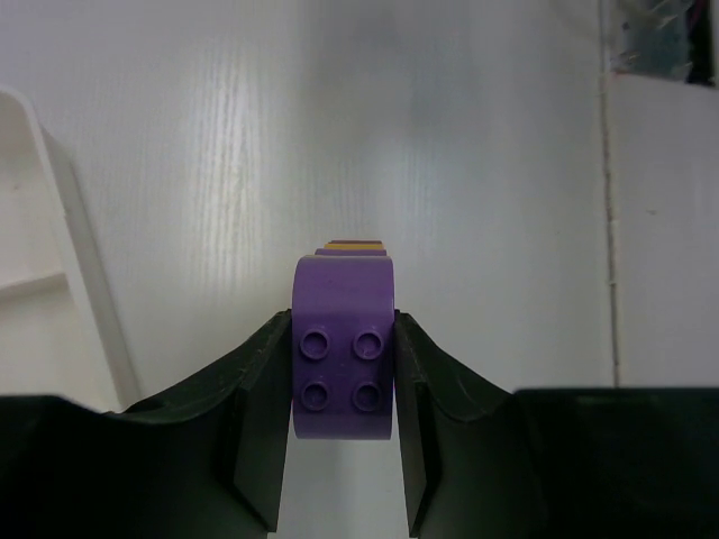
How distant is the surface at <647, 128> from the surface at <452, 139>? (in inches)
approx. 7 in
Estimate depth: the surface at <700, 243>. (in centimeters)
approx. 39 cm
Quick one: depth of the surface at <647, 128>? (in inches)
approx. 15 in
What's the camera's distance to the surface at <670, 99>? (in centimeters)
approx. 39 cm
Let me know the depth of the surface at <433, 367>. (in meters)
approx. 0.10 m
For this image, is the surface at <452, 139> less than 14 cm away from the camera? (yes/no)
no
